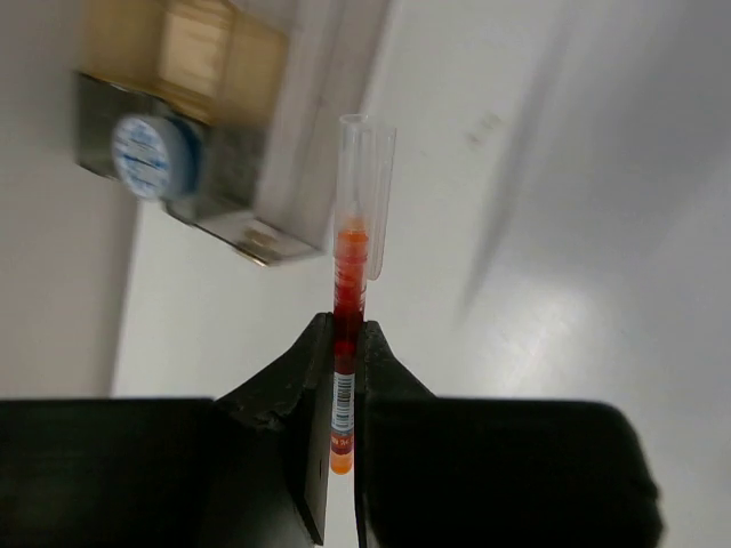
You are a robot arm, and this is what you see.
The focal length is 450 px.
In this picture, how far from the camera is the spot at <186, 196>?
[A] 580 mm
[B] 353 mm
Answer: B
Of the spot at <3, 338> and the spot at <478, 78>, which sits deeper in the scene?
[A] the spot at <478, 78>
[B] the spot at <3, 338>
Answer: B
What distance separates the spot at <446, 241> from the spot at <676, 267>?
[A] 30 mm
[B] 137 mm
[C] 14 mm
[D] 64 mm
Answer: B
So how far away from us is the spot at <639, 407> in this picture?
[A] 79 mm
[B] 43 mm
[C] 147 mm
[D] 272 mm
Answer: D
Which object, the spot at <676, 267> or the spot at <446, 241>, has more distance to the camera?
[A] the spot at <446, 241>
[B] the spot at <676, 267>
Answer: A
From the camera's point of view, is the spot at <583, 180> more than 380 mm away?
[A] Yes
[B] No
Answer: B
